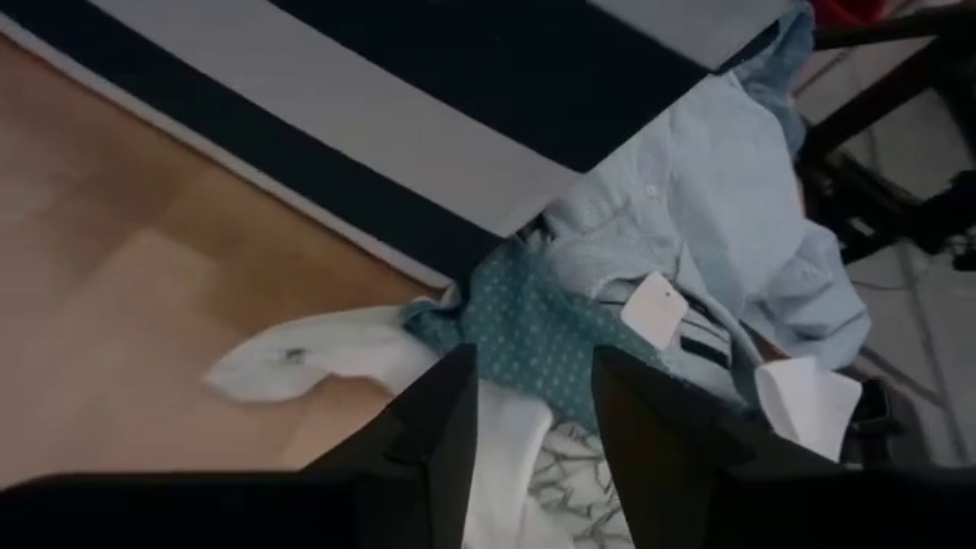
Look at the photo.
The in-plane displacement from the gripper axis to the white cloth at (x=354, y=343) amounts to 8 centimeters left and 7 centimeters down.
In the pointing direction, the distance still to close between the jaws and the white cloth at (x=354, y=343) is 14 centimeters.
